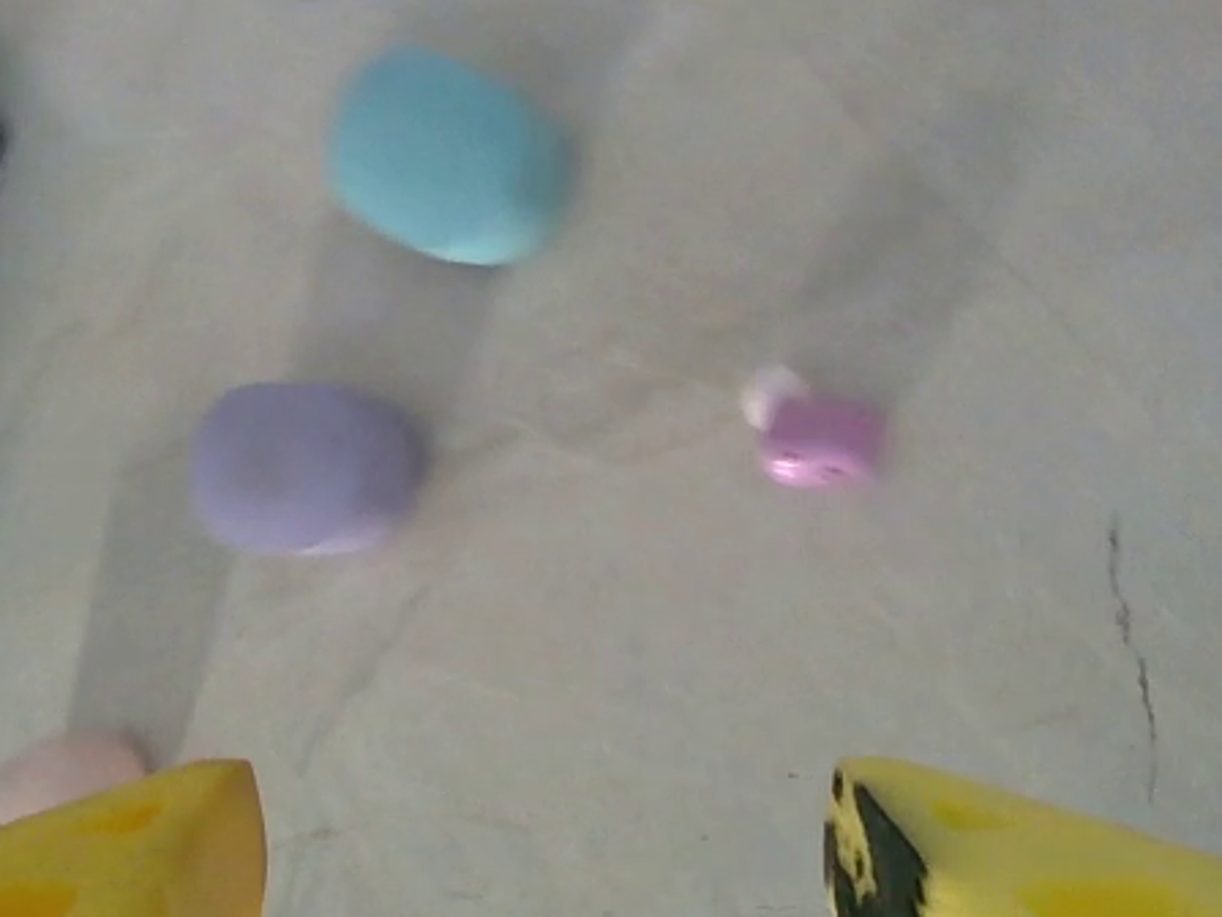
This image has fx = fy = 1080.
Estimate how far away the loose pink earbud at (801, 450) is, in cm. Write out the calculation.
True size ≈ 1.8 cm
Opposite edges: (787, 484), (826, 393)
Size in the image = √((826 - 787)² + (484 - 393)²) = 99 px
Depth = focal length × true size / size in the image = 1080 × 1.8 / 99 = 19.6 cm
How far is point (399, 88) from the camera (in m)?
0.241
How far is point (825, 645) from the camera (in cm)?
20.0
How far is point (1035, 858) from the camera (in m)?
0.071
